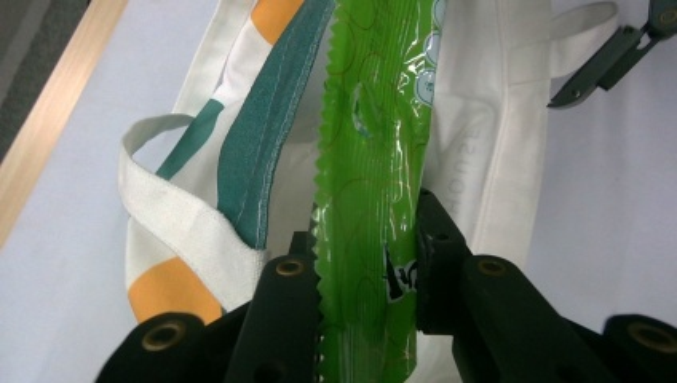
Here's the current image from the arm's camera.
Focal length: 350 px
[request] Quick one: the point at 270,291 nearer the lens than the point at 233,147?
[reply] Yep
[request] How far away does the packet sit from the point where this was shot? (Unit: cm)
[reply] 8.1cm
